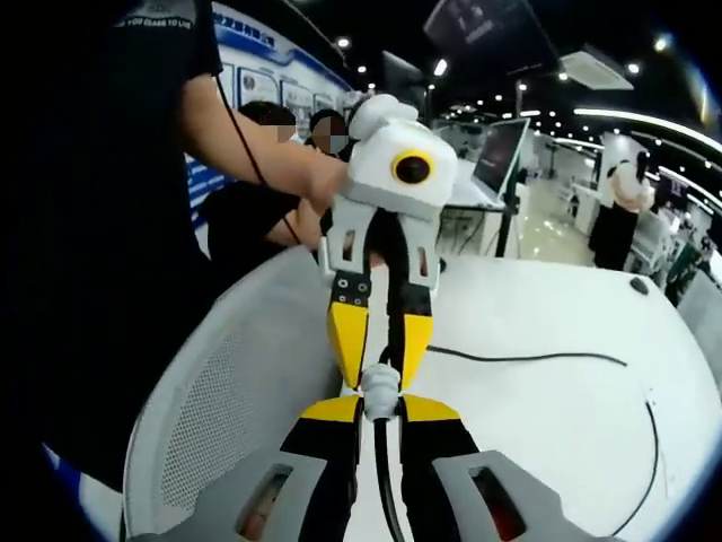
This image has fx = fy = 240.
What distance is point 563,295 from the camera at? 44.4 cm
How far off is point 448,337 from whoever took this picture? 37.2 cm
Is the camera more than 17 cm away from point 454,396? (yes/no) yes
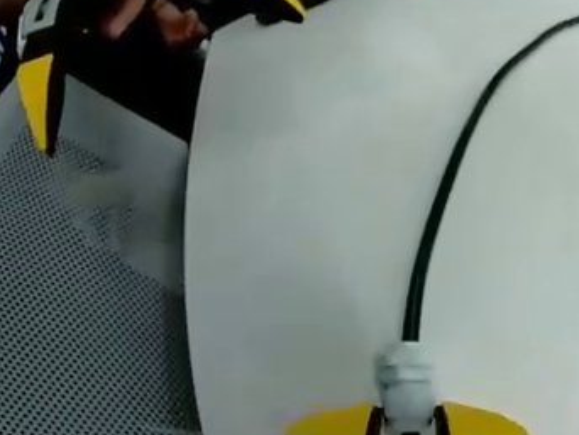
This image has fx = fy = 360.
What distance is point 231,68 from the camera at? 35.4 cm
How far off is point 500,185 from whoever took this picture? 15.0 cm
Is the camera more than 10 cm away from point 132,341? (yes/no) yes
